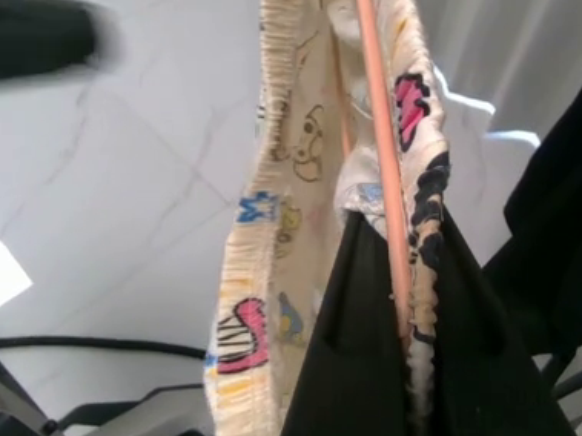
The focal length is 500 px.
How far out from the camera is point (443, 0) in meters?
1.327

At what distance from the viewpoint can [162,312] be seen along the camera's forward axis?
1173 millimetres

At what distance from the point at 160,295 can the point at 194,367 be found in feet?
0.645

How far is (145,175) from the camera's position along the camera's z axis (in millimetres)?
1371

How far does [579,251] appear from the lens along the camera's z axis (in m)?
0.599

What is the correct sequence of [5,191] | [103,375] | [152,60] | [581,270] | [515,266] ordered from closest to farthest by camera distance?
[581,270] → [515,266] → [103,375] → [5,191] → [152,60]

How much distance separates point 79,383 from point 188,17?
1172mm

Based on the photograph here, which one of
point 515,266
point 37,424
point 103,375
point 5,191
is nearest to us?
point 37,424

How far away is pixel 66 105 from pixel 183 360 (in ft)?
2.730

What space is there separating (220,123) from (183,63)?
10.63 inches

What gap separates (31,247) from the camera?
1.259 meters

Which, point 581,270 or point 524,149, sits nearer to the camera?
point 581,270

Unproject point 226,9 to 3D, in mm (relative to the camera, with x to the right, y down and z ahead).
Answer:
(-213, -701, 1711)

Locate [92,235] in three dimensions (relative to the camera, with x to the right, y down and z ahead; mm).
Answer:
(-476, 43, 1278)

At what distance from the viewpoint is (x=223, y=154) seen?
140.9 centimetres

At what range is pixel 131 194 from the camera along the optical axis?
1.341 m

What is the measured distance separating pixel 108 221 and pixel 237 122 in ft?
1.462

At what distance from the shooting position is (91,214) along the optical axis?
1309 mm

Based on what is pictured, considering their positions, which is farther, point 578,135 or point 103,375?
point 103,375

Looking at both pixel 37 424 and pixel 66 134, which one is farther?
pixel 66 134

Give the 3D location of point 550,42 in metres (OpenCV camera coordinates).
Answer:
(0.630, -0.429, 1.139)

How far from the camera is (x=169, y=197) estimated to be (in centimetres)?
133.8

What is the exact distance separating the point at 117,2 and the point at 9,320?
3.579 feet
